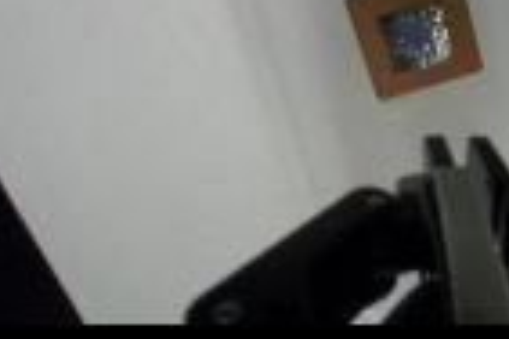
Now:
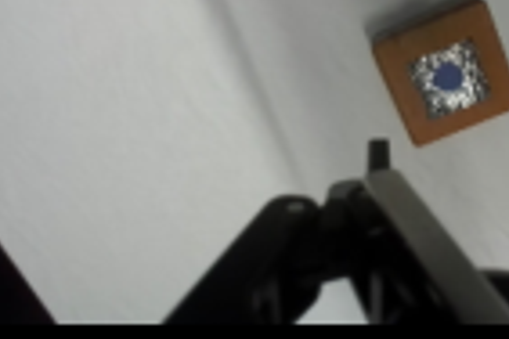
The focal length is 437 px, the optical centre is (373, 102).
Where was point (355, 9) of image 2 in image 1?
out of view
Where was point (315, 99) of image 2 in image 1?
[292, 46]
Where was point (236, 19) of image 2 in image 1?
out of view
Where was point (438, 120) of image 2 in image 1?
[402, 76]
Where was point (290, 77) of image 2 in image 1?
[270, 23]
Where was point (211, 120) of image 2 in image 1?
[192, 57]
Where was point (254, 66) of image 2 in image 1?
[237, 9]
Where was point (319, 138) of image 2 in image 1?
[292, 85]
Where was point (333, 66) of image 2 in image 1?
[312, 17]
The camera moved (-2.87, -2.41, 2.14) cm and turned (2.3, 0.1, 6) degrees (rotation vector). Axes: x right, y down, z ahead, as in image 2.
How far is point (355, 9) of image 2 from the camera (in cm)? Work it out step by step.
In image 1: out of view, so can't triangulate
Estimated depth: about 34.9 cm
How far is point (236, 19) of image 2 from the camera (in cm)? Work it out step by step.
In image 1: out of view, so can't triangulate
Estimated depth: about 35.3 cm
